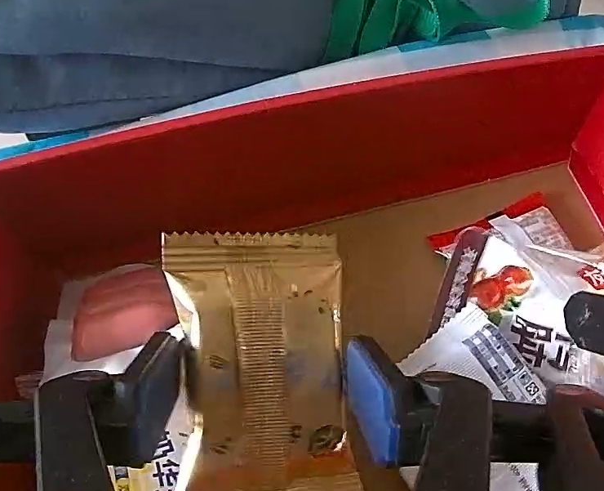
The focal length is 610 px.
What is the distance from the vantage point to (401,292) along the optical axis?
0.240 m

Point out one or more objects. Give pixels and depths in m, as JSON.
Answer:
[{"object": "red box", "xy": [269, 164], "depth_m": 0.222}, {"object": "gold foil packet", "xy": [261, 360], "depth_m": 0.146}]

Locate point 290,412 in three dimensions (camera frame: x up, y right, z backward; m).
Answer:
(-0.041, -0.002, -0.146)

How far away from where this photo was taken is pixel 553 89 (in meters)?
0.236

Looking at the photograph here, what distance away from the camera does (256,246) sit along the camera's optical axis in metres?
0.157

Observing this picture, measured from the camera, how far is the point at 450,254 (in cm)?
24.3

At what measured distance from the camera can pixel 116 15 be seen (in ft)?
0.771

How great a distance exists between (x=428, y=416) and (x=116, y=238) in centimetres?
16.1

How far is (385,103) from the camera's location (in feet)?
0.703

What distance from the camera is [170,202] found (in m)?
0.221

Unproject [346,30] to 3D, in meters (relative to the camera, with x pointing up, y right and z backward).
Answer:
(0.108, 0.023, -0.295)

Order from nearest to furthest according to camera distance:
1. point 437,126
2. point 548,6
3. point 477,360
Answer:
point 477,360 < point 437,126 < point 548,6

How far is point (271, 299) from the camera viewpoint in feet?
0.490

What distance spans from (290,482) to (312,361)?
0.031m

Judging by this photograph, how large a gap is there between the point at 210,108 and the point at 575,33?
219 millimetres

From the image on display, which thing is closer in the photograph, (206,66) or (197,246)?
(197,246)

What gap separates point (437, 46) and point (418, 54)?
0.012 m

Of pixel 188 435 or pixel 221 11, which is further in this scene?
pixel 221 11
